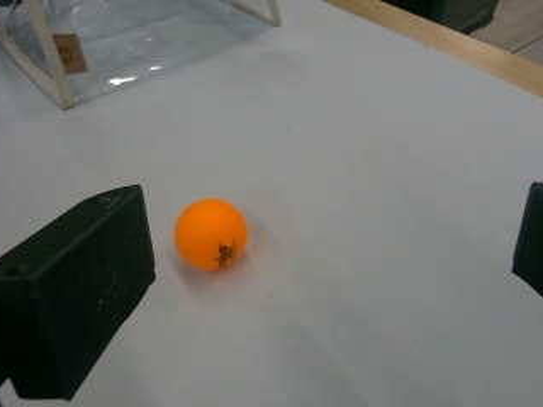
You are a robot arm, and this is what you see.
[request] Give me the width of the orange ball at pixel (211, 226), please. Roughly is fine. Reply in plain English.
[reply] The physical width of the orange ball at pixel (211, 226) comes out to 4 cm.
